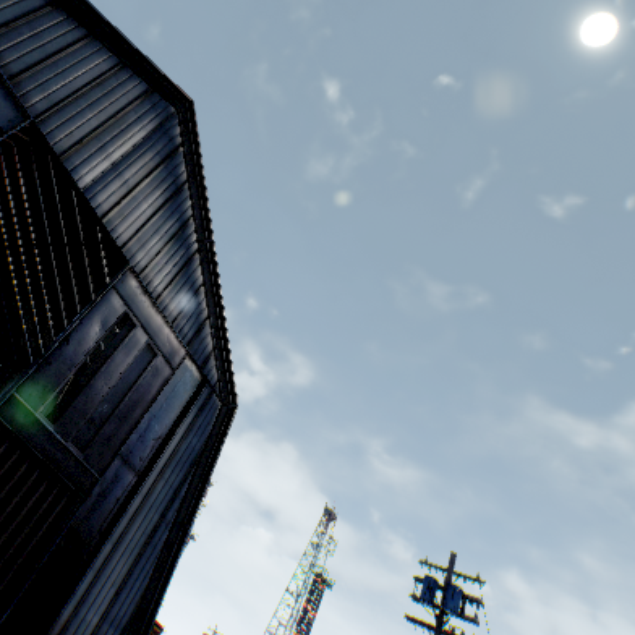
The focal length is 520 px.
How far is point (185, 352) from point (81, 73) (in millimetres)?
10771

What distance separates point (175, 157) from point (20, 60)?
658 centimetres

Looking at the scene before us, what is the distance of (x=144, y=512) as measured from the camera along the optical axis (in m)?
19.5

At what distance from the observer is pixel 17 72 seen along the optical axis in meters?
13.5

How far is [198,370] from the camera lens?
21322mm

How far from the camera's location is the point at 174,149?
19075mm

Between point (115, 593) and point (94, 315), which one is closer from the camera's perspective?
point (94, 315)

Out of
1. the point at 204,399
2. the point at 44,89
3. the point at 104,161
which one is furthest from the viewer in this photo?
the point at 204,399

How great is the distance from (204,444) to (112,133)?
12.9 m

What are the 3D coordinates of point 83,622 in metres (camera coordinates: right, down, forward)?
(-7.74, 9.65, 17.57)

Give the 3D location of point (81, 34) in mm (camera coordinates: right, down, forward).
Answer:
(-7816, -9166, 15101)

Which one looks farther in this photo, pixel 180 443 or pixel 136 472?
pixel 180 443

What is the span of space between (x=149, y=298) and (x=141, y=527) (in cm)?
818

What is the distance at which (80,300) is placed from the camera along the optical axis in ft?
87.3

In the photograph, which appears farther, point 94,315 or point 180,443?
point 180,443

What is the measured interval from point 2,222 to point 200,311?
52.7 ft

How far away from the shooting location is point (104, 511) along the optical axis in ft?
58.5

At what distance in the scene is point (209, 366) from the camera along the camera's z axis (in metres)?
22.0

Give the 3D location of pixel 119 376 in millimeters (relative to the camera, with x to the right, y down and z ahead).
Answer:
(-6982, 1958, 17611)

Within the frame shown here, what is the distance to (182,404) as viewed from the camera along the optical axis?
20.7 meters

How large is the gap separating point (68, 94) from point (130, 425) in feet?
37.0

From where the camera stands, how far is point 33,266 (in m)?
27.9

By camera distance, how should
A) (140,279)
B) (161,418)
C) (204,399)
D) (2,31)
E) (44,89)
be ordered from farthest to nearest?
(204,399)
(161,418)
(140,279)
(44,89)
(2,31)
